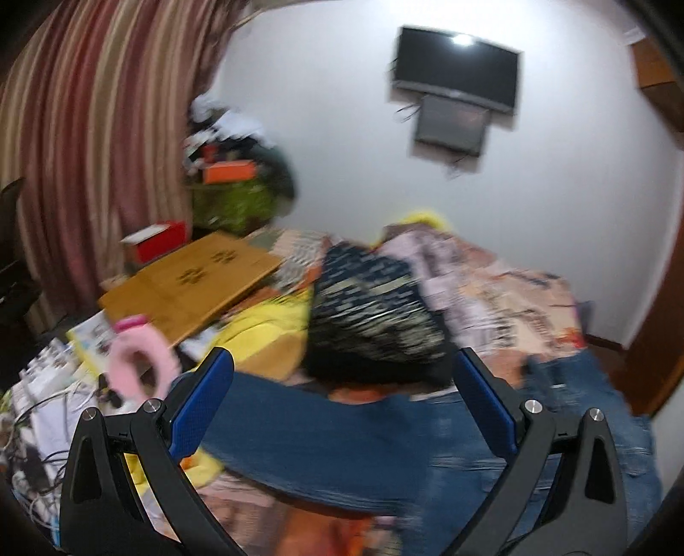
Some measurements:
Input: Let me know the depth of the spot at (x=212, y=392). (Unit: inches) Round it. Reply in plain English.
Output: Measured from the camera, the spot at (x=212, y=392) is 3 inches away.
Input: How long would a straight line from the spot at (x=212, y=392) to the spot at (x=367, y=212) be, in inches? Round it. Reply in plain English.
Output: The vector from the spot at (x=212, y=392) to the spot at (x=367, y=212) has a length of 63 inches.
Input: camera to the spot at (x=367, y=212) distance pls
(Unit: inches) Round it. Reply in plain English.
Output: The camera depth at the spot at (x=367, y=212) is 63 inches.
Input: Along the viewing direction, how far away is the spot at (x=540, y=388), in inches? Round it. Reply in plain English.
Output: The camera is separated from the spot at (x=540, y=388) by 12 inches.
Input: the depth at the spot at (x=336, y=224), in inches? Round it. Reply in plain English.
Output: The estimated depth of the spot at (x=336, y=224) from the camera is 67 inches.
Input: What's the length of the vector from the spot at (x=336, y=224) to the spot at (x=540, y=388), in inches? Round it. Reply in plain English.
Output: Going straight from the spot at (x=336, y=224) to the spot at (x=540, y=388) covers 60 inches.
